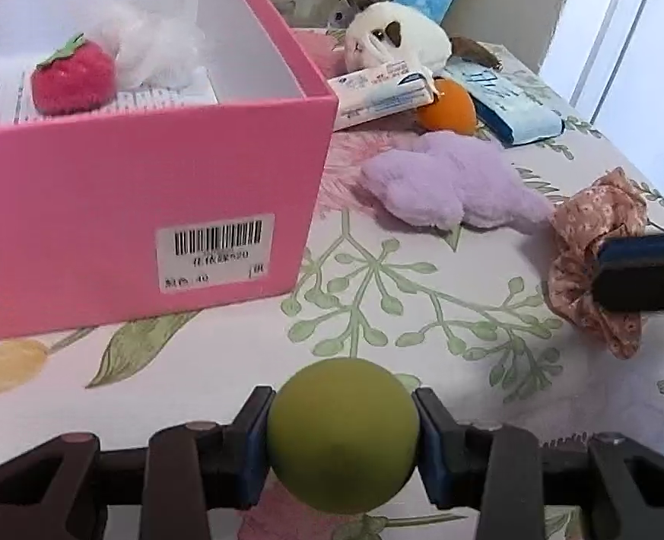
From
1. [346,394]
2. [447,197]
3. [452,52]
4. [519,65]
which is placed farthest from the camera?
[519,65]

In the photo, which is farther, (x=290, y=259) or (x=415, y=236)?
(x=415, y=236)

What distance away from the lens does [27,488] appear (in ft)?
0.25

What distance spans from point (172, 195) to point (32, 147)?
0.06 m

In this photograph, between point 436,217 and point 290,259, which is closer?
point 290,259

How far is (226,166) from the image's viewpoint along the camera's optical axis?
203mm

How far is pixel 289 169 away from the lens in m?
0.22

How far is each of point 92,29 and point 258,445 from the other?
14.42 inches

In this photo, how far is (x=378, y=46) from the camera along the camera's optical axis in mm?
394

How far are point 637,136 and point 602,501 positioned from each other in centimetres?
100.4

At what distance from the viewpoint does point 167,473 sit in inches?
3.31

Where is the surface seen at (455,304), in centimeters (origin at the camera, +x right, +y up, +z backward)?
(6.5, -1.8, -29.3)

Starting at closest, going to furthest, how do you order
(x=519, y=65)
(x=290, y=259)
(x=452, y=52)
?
(x=290, y=259), (x=452, y=52), (x=519, y=65)

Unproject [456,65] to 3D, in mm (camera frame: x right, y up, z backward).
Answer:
(107, 176, -460)

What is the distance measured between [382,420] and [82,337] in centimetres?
17.1

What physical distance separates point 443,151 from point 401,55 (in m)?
0.10

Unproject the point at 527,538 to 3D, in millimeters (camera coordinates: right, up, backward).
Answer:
(25, -35, -65)

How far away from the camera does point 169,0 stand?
1.308ft

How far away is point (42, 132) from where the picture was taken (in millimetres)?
163

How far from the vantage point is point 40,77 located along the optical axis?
0.32 m

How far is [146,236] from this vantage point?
0.21 m

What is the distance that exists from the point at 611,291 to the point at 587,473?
0.378ft
